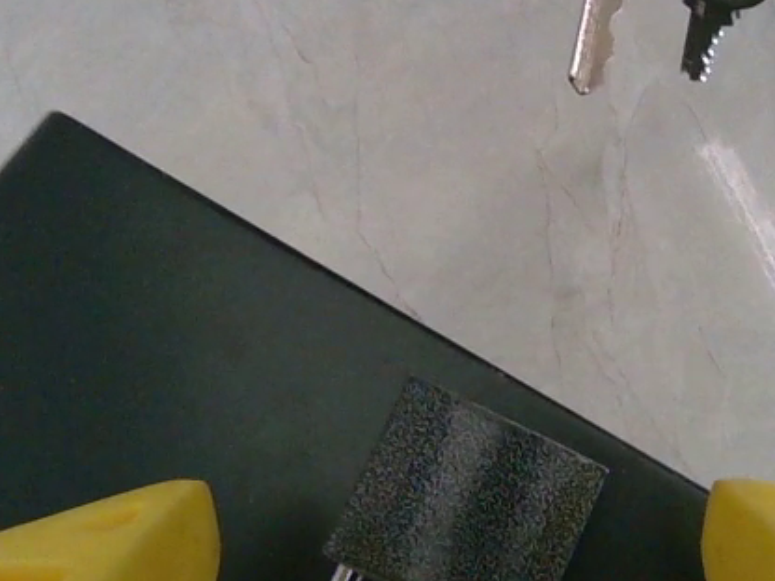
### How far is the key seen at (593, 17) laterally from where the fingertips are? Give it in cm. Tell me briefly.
It's 1.6 cm right.

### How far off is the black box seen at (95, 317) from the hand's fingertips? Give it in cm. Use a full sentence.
The fingertips are 7.9 cm from the black box seen at (95, 317).

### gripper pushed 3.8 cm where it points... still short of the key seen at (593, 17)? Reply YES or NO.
NO

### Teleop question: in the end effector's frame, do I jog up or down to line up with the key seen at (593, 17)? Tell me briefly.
Move the gripper up.

